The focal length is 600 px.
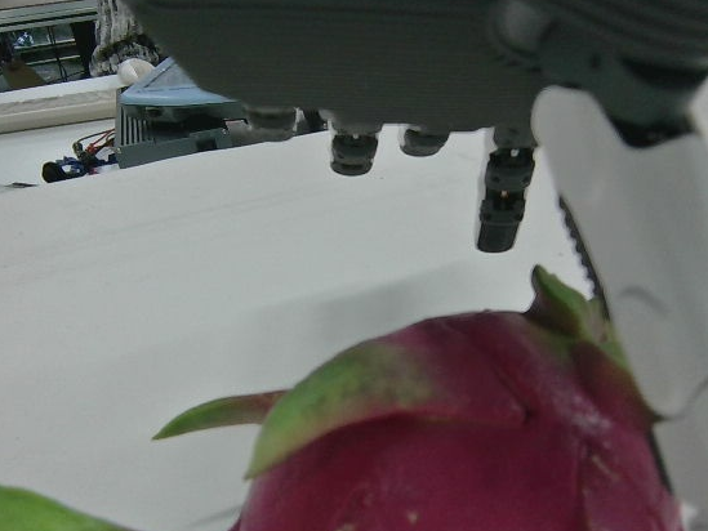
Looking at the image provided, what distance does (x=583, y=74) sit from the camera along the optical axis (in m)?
0.072

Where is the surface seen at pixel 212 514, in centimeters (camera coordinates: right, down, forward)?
(-5.6, 9.8, 23.4)

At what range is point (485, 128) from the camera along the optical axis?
0.308 feet

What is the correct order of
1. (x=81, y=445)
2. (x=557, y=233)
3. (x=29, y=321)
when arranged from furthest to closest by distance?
(x=557, y=233) > (x=29, y=321) > (x=81, y=445)

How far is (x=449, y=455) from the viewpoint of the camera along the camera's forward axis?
0.363 feet

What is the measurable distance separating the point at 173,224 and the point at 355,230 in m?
0.134

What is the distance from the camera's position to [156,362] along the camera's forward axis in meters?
0.312

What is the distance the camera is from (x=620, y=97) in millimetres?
70

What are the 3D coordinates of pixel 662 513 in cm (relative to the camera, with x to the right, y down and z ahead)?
(5.8, 4.7, 11.0)

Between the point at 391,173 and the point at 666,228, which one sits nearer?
the point at 666,228

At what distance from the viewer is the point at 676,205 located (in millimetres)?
69

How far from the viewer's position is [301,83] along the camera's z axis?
0.089 metres

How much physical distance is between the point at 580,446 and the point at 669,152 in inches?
2.56

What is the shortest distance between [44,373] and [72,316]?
0.157ft

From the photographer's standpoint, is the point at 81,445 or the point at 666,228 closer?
the point at 666,228

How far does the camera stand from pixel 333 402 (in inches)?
4.82

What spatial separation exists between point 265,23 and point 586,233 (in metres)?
0.050

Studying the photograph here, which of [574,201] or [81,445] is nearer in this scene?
[574,201]

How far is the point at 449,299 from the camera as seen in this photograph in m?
0.334

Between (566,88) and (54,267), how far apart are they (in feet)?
1.299

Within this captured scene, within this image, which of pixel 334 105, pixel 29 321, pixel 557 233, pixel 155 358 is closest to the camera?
pixel 334 105

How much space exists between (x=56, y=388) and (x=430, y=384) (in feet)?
0.810

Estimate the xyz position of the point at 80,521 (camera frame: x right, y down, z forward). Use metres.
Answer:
(-0.060, 0.056, 0.131)
